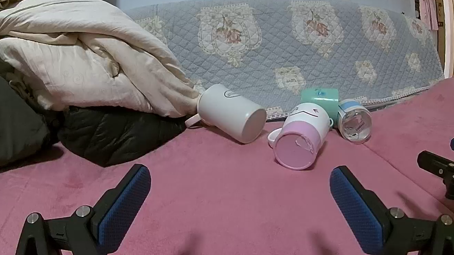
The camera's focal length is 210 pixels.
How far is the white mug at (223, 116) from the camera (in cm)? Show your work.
Real size: about 13.2 cm
Edge pixels: (198, 102), (258, 135)
Size in pixels = sqrt((258 - 198)^2 + (135 - 102)^2) = 68 px
Depth = focal length * real size / size in pixels = 210 * 13.2 / 68 = 40.8 cm
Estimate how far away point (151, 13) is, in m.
0.60
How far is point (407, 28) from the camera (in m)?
0.66
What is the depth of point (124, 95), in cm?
32.4
